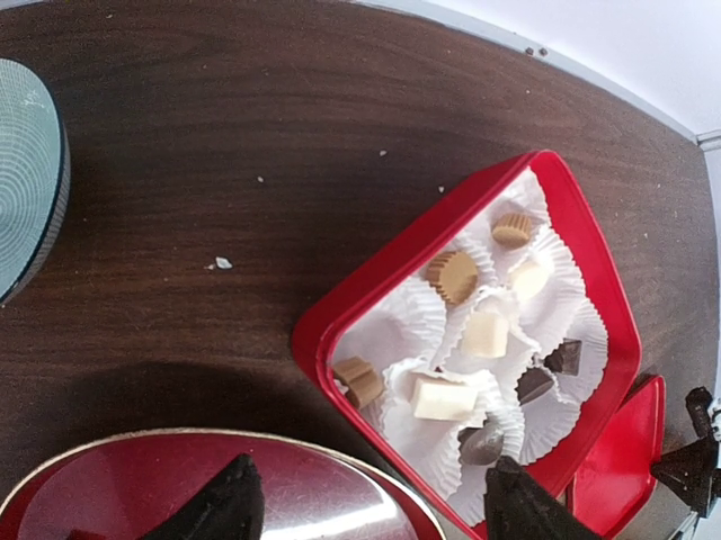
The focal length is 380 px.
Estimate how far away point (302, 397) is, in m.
0.196
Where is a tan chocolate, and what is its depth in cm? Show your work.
Location: (512, 230)
Endpoints: (492, 231), (530, 231)
Apparent size = 530 - 492 = 38 px
Actual size: about 2.4 cm
Distance = focal length * actual size / apparent size = 380 * 2.4 / 38 = 24.0 cm
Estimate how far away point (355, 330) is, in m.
0.204
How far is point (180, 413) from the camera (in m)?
0.170
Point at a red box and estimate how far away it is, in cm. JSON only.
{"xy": [321, 326], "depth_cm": 15.9}
